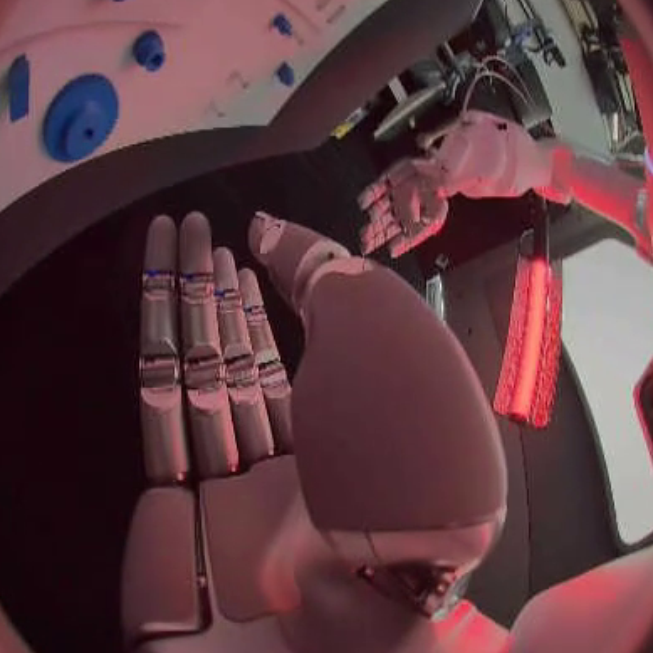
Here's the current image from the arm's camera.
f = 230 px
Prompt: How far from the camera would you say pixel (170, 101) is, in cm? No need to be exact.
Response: 14 cm.

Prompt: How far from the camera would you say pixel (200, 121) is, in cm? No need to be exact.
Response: 20 cm.

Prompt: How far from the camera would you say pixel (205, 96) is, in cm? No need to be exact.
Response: 17 cm.

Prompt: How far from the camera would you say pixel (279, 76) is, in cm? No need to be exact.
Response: 22 cm.

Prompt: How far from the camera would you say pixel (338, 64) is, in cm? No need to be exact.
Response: 29 cm.

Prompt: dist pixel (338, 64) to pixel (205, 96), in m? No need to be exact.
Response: 0.25 m.

